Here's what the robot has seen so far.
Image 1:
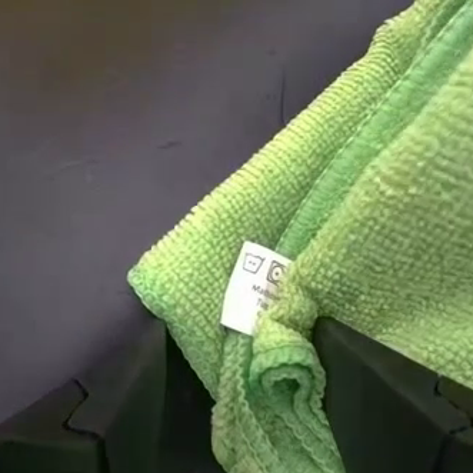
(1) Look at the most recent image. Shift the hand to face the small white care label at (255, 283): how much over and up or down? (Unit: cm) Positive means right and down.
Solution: [0.3, -1.4]
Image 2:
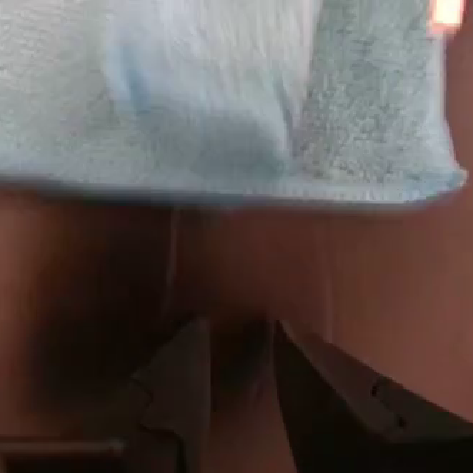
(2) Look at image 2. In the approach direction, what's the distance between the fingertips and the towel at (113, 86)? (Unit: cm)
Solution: 1.0
